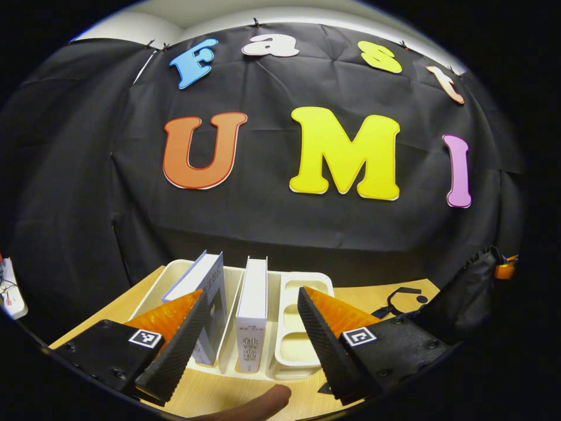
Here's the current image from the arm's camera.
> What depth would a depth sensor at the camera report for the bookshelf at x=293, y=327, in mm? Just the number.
247
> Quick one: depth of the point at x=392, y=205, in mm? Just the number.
514
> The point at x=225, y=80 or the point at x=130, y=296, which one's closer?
point at x=130, y=296
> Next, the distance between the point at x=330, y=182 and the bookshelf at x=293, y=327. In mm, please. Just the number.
441
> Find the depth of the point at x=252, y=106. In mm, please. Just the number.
514
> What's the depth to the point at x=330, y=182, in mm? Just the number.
533
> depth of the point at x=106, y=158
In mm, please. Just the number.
476
